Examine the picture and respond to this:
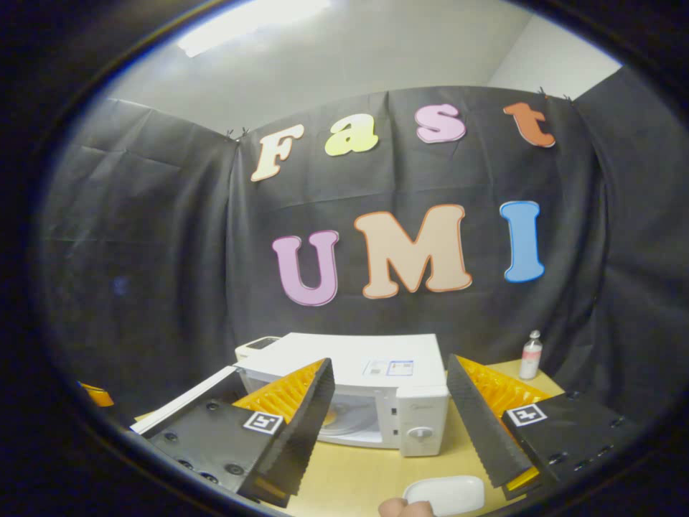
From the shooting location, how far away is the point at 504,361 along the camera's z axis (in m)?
0.624

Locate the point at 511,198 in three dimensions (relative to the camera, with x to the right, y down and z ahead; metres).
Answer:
(0.556, -0.241, 0.607)

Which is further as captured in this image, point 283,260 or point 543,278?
point 283,260

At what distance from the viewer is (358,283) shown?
797 mm

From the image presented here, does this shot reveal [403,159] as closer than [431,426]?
No

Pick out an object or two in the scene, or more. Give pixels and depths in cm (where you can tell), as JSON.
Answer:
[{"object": "small bottle", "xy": [531, 355], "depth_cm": 47.1}, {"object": "white dish", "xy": [444, 494]}]

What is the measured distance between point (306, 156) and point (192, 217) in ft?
2.114

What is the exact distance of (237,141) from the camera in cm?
100.6

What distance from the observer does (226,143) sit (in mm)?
991

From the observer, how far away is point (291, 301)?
2.901 feet

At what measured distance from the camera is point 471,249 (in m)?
0.666

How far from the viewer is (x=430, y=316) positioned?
0.715 m

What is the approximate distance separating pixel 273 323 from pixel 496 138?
122.3cm

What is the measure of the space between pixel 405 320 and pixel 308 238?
48.7 centimetres

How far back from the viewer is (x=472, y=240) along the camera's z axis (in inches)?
26.14

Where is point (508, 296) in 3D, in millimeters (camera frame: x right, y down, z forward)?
(549, 146, 625)

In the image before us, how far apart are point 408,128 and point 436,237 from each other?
499mm
